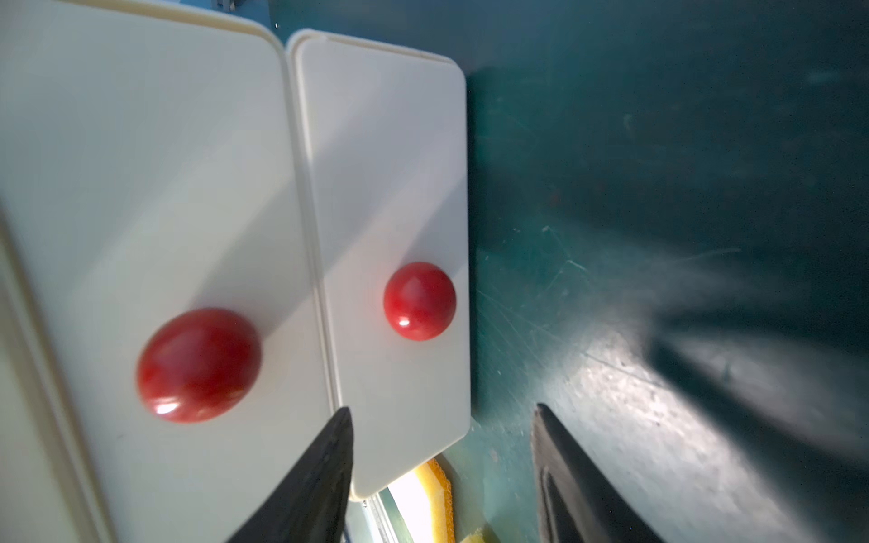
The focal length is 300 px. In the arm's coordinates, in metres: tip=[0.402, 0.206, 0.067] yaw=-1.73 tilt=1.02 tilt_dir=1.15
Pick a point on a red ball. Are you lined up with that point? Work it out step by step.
Red ball: at (200, 359)
Going straight down, the gripper lands at: (547, 373)
Error right in the image ~ -0.034 m
Error up in the image ~ 0.024 m
Image right, in the arm's axes = (cos(yaw), sin(yaw)) = (cos(-1.73), sin(-1.73)) = (-0.159, -0.987)
Image up, in the arm's axes = (-sin(yaw), cos(yaw)) = (0.987, -0.159)
Move = error right * image right + error up * image up = -0.034 * (-0.159, -0.987) + 0.024 * (0.987, -0.159) = (0.029, 0.030) m
Goal = tip + move = (0.402, 0.206) + (0.029, 0.030) = (0.431, 0.236) m
Distance to move = sqrt(0.029**2 + 0.030**2) = 0.042 m
Lined up (within 0.02 m)? 0.042 >= 0.02, so no
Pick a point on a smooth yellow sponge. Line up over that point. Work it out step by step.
Smooth yellow sponge: at (421, 492)
Going straight down, the gripper lands at: (547, 373)
Error right in the image ~ -0.085 m
Error up in the image ~ -0.136 m
Image right, in the arm's axes = (cos(yaw), sin(yaw)) = (cos(-1.73), sin(-1.73)) = (-0.159, -0.987)
Image up, in the arm's axes = (-sin(yaw), cos(yaw)) = (0.987, -0.159)
Move = error right * image right + error up * image up = -0.085 * (-0.159, -0.987) + (-0.136) * (0.987, -0.159) = (-0.121, 0.106) m
Goal = tip + move = (0.402, 0.206) + (-0.121, 0.106) = (0.281, 0.312) m
Distance to move = sqrt((-0.121)**2 + 0.106**2) = 0.161 m
Already lined up (within 0.02 m)? 0.161 >= 0.02, so no
